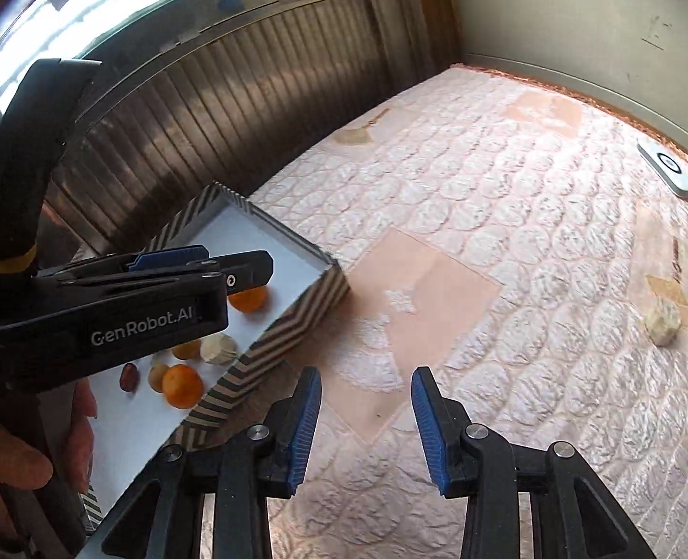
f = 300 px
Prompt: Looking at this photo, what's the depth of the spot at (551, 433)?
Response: Approximately 120mm.

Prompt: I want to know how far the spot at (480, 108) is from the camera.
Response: Approximately 322mm.

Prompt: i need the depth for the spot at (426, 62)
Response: Approximately 540mm.

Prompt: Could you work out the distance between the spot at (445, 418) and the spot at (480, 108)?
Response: Approximately 399mm.

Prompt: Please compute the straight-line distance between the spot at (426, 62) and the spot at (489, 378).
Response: Approximately 703mm.

